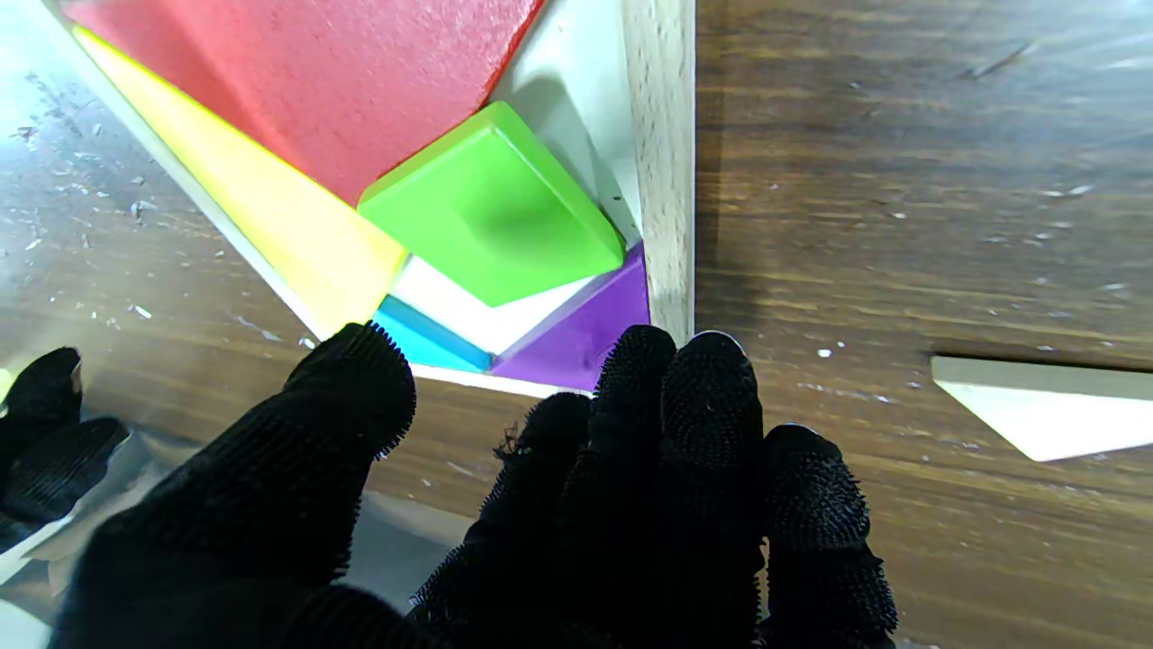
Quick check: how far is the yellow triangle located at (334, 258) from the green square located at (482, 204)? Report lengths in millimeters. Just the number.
70
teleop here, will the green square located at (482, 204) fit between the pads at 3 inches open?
yep
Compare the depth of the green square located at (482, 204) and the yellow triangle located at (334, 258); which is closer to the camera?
green square
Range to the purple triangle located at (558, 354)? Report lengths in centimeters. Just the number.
17.1
